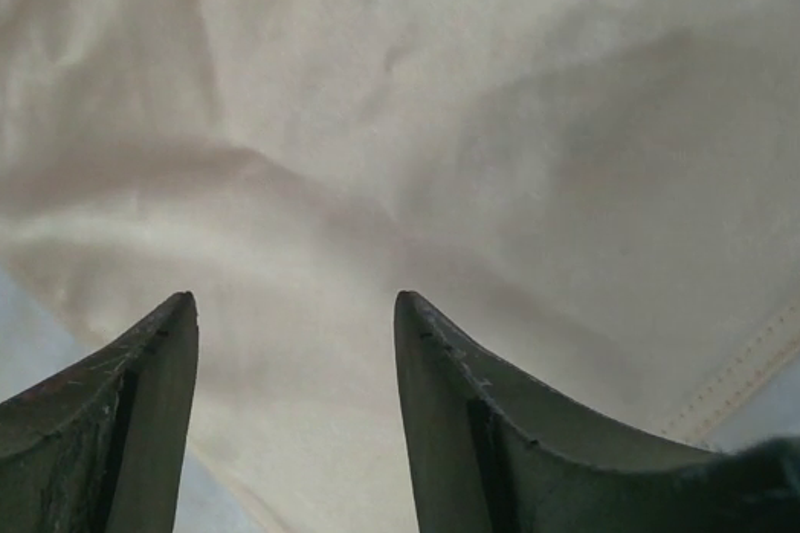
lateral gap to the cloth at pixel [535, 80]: right 0.06 m
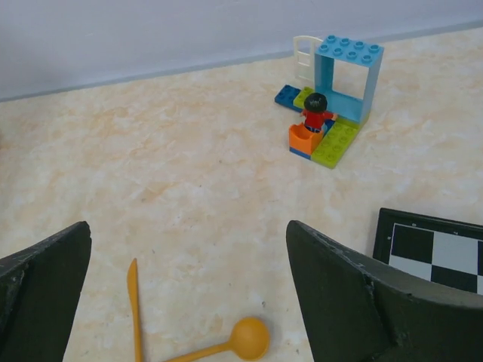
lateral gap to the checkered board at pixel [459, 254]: right 0.26 m
